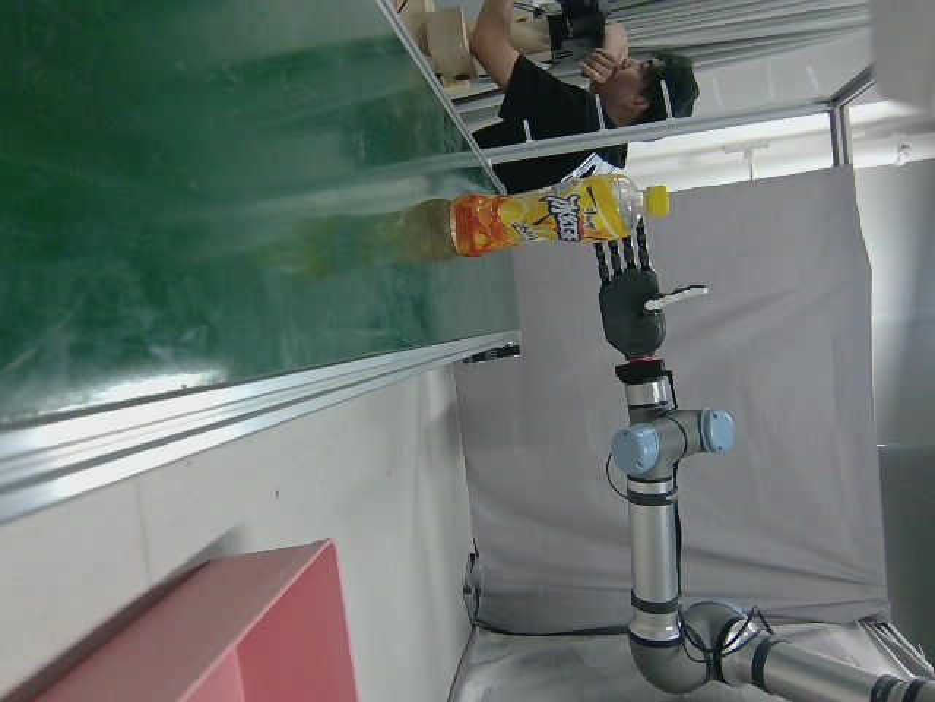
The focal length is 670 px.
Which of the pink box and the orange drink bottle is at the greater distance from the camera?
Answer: orange drink bottle
